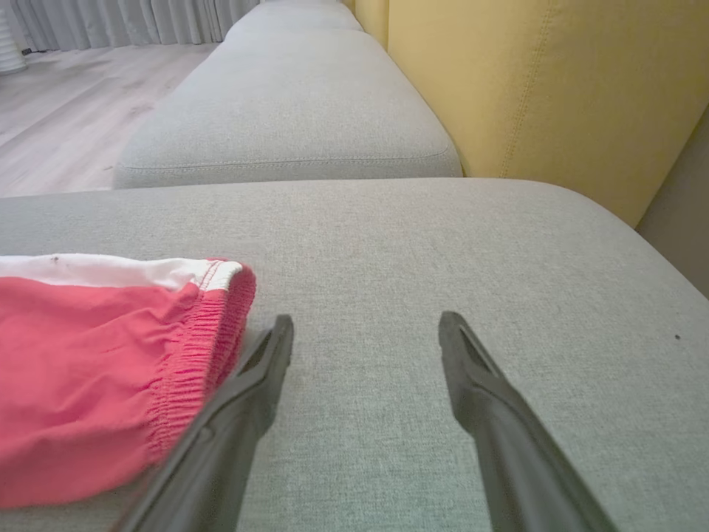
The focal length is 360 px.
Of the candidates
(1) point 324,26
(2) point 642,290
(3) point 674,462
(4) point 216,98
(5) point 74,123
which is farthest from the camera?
(5) point 74,123

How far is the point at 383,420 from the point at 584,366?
0.432 ft

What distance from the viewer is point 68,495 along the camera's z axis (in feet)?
0.475

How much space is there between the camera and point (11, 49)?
2491mm

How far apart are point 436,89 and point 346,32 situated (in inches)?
27.91

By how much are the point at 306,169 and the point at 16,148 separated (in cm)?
163.0

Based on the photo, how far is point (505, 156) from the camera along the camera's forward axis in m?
0.554

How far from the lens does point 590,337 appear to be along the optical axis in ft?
0.773

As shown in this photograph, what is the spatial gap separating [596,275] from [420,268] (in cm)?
14.4

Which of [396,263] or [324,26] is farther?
[324,26]

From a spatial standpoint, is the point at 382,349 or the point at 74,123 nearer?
the point at 382,349

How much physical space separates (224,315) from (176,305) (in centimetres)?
2.4

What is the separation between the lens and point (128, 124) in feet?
5.411

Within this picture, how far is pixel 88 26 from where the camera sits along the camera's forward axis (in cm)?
306.3

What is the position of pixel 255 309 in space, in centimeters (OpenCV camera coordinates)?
(-6.6, 2.9, 24.3)

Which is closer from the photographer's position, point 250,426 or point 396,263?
point 250,426

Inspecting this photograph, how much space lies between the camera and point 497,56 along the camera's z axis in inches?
20.89

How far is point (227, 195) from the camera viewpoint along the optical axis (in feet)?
1.257

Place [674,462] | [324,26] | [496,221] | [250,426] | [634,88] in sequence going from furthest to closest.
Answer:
[324,26]
[634,88]
[496,221]
[674,462]
[250,426]

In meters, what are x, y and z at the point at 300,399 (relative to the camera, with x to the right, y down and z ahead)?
(-0.030, 0.073, 0.194)

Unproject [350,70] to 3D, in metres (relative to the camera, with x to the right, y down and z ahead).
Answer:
(-0.009, -0.428, 0.831)

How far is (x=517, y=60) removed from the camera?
0.491m

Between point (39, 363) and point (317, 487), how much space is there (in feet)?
0.498
